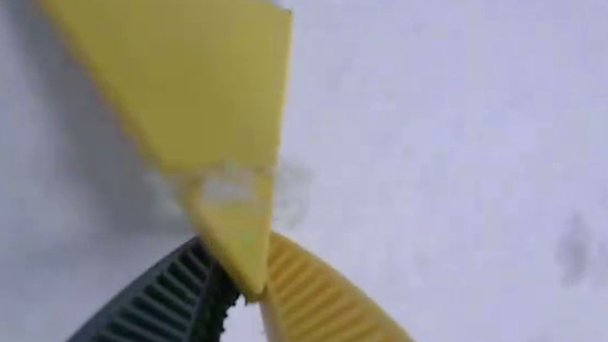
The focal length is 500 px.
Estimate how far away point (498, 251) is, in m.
0.146
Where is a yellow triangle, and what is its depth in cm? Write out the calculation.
Position in the image: (187, 56)
Edges: (119, 111), (272, 5)
Size in the image = √((272 − 119)² + (111 − 5)²) = 186 px
True size ≈ 4.5 cm
Distance = focal length × true size ÷ size in the image = 500 × 4.5 ÷ 186 = 12.1 cm
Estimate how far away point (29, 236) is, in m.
0.116
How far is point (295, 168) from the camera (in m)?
0.130
